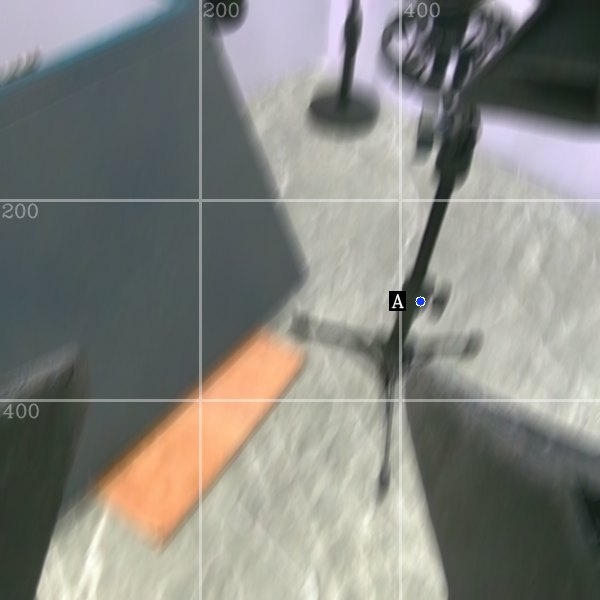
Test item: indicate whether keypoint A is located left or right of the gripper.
Looks like right.
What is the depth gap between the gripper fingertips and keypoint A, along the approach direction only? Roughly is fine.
Roughly 20 centimetres ahead of the tips.
